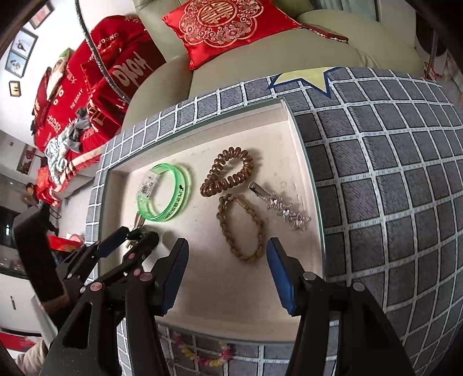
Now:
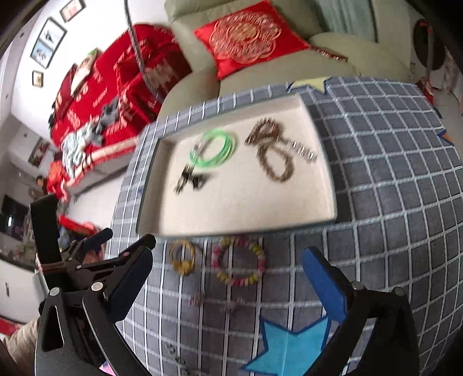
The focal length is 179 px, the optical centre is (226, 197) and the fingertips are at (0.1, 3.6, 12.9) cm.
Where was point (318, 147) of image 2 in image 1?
[313, 204]
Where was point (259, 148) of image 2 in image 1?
[222, 200]
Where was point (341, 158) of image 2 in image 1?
[349, 222]
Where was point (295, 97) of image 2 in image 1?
[280, 104]
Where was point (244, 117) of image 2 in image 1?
[205, 140]
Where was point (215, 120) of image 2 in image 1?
[167, 145]
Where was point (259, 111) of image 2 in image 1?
[226, 130]
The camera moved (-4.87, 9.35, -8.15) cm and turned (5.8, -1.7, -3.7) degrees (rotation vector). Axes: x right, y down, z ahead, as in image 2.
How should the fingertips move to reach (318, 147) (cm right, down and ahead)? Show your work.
Same point in image 1: (313, 204)
Lens distortion: too large to triangulate
Depth by eye ≈ 20.5 cm
Right of the camera ≈ 12.0 cm
Down from the camera ≈ -6.6 cm
From the fingertips = (right, down, depth) - fingertips = (12.0, -6.6, 20.5) - (0.1, 3.6, 12.9) = (11.9, -10.2, 7.6) cm
Between the fingers? no
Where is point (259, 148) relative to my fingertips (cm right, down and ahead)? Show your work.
Same point in image 1: (222, 200)
Lens distortion: small
Without the rotation = (222, 200) rotated by (-5.8, 1.7, 3.7) degrees = (227, 218)
Parallax in y = 218 - 148 = 70 px
Pixels from centre = 218 - 197 = 21 px
Depth = (focal length · move down - pixels from centre · move ahead) / parallax = (179 · 9.35 - 21 · (-8.15)) / 70 = (1673.65 - (-171.15)) / 70 = 1844.8 / 70 = 26.4 cm
Right of the camera ≈ 5.0 cm
Down from the camera ≈ -7.4 cm
From the fingertips = (right, down, depth) - fingertips = (5.0, -7.4, 26.4) - (0.1, 3.6, 12.9) = (4.9, -11.0, 13.5) cm
Between the fingers? no
